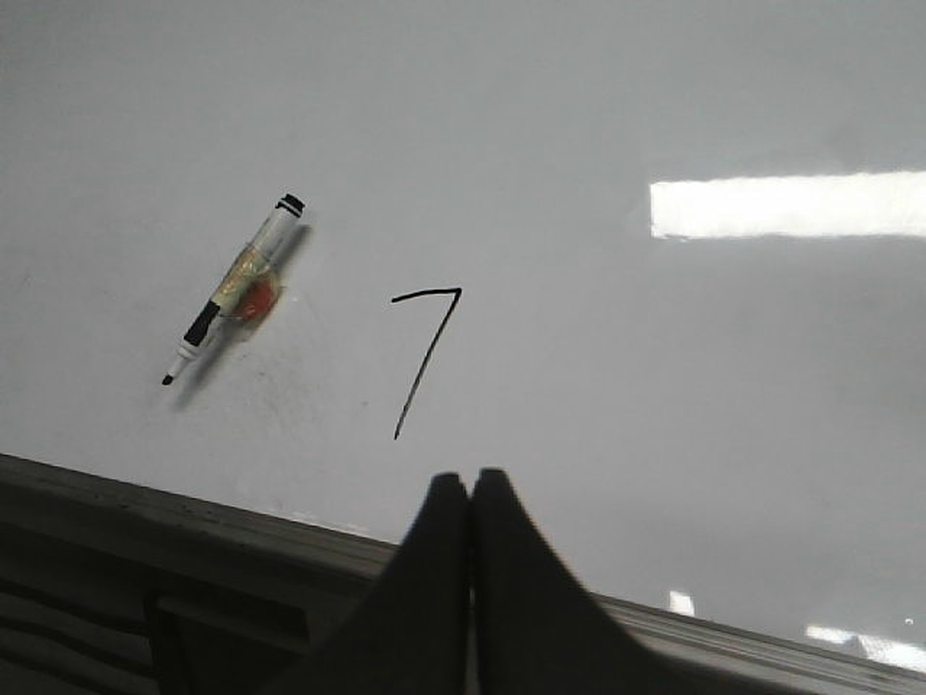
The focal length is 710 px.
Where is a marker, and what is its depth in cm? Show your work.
Pixel: (252, 261)
Edges: (164, 384), (299, 201)
Apparent span = sqrt((299 - 164)^2 + (384 - 201)^2) = 227 px
Actual span: about 13.7 cm
Distance = focal length * actual span / apparent span = 710 * 13.7 / 227 = 42.9 cm
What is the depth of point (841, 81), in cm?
35.4
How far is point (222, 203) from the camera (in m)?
0.495
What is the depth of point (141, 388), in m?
0.466
